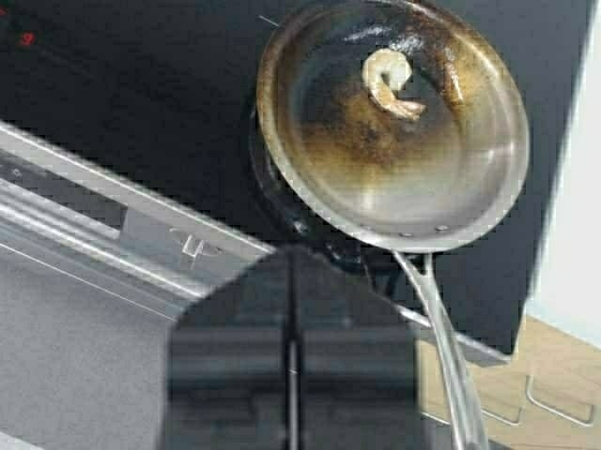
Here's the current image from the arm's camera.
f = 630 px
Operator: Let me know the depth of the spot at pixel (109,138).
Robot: 41.3 cm
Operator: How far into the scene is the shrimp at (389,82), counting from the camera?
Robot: 47.6 cm
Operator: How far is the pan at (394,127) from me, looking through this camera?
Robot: 47.3 cm
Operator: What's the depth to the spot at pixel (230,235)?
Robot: 41.3 cm
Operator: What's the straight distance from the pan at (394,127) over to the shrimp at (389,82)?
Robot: 3.6 cm
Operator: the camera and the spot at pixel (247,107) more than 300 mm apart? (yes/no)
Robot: Yes
